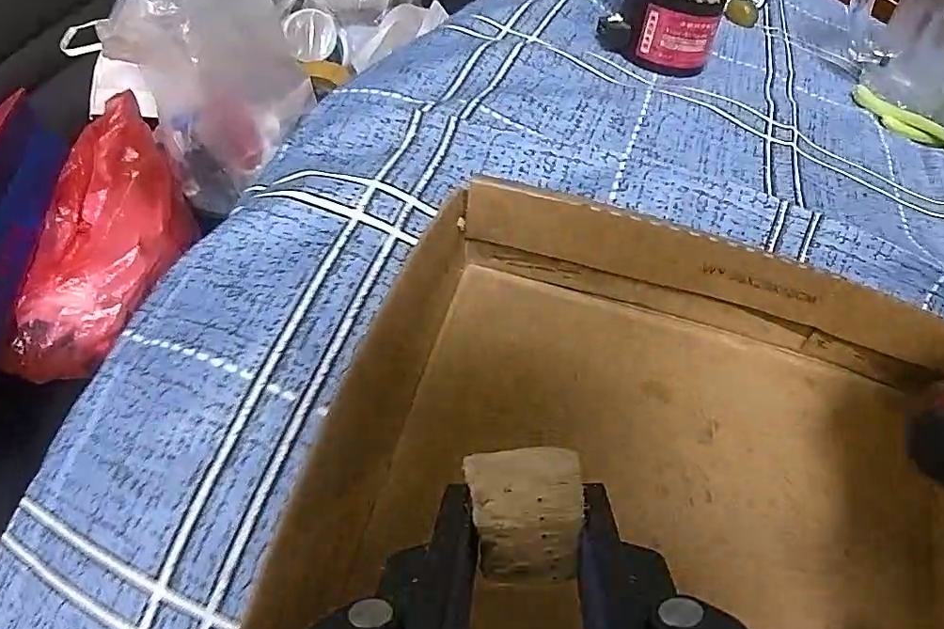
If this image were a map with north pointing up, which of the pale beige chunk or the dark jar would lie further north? The dark jar.
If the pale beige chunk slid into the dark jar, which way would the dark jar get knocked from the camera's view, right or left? Right.
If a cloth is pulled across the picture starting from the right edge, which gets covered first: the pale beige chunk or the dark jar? The dark jar.
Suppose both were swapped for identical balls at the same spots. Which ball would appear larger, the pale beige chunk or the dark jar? The pale beige chunk.
